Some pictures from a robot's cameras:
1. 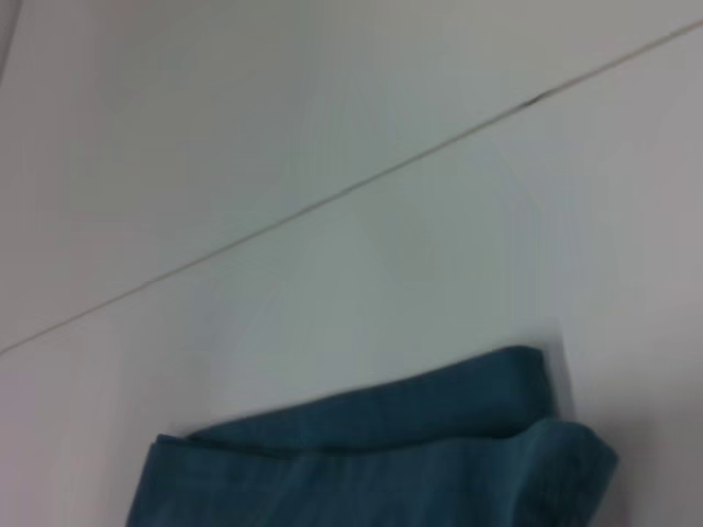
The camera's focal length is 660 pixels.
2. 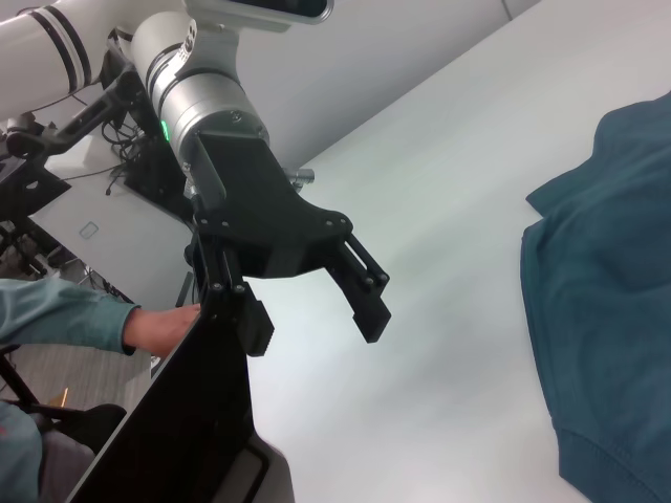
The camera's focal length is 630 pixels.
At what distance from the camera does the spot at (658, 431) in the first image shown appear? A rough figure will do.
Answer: About 224 mm.
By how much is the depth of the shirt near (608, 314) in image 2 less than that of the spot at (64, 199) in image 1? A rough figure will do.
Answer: 256 mm.
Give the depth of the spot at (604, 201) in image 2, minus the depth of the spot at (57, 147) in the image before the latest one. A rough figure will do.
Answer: -246 mm.
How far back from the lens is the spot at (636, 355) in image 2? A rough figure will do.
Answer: About 340 mm.
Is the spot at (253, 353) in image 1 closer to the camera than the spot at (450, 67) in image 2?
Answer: Yes.
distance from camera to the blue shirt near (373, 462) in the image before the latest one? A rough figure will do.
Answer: About 279 mm.
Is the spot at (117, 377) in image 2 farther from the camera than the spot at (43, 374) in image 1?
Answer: Yes.
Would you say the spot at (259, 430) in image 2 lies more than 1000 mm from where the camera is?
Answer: No.
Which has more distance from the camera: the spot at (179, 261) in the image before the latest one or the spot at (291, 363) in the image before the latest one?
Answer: The spot at (179, 261) in the image before the latest one.
